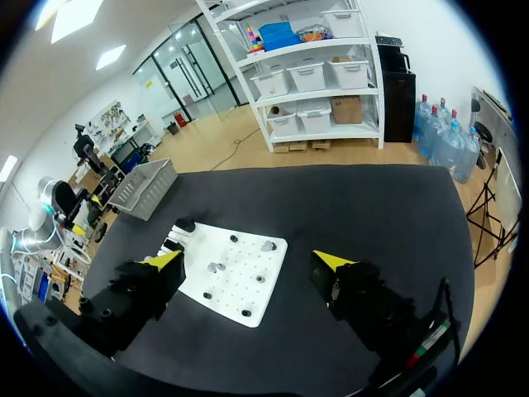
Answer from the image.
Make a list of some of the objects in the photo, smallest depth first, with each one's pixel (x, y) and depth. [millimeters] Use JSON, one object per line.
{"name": "white pegboard", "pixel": [232, 274], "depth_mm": 280}
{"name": "gray plastic basket", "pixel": [142, 189], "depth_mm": 689}
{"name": "white plastic storage bin", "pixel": [353, 74], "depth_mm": 890}
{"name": "white plastic storage bin", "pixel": [307, 74], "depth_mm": 1074}
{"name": "white metal shelf", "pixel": [332, 89], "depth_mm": 1082}
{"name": "white plastic storage bin", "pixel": [274, 82], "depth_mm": 1240}
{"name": "white metal shelf", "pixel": [367, 129], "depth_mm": 1280}
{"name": "brown cardboard box", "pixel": [345, 110], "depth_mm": 1304}
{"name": "white plastic storage bin", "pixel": [315, 114], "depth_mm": 1329}
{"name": "white plastic storage bin", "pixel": [287, 123], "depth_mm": 1511}

